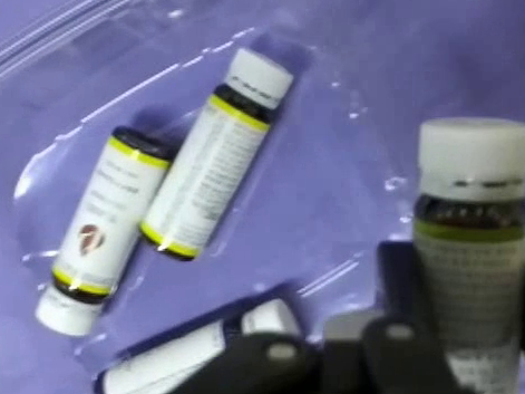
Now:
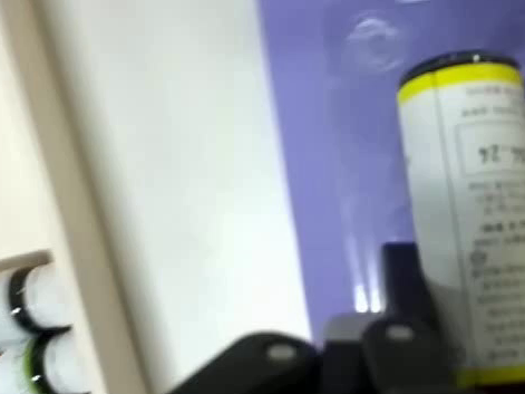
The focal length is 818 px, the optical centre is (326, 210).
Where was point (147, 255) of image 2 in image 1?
out of view
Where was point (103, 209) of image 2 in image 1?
out of view
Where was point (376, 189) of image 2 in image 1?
out of view
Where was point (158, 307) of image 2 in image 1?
out of view
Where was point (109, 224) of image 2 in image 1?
out of view
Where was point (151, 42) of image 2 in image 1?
out of view
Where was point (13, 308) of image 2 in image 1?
out of view
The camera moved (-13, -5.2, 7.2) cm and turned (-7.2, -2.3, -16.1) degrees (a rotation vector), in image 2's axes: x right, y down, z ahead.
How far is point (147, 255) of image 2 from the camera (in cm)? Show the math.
Same point in image 1: out of view, so can't triangulate
Depth by eye ~ 28.0 cm
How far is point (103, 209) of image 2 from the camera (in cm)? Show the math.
Same point in image 1: out of view, so can't triangulate
Depth by eye ~ 28.1 cm
